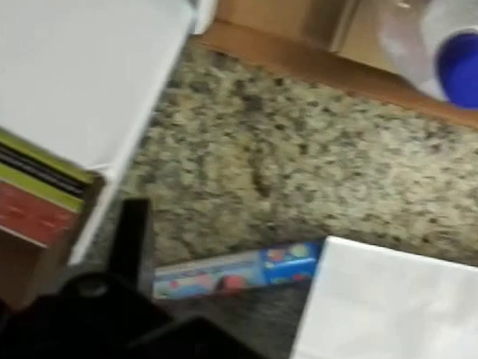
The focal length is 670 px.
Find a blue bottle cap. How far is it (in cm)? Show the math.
Position in the image: (474, 71)
Opposite edges: (473, 33), (473, 108)
Apparent size = 108 - 33 = 75 px
Real size ≈ 3.4 cm
Depth = focal length * real size / apparent size = 670 * 3.4 / 75 = 30.4 cm
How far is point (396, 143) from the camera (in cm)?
55.5
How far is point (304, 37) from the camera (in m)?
0.51
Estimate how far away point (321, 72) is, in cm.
49.2
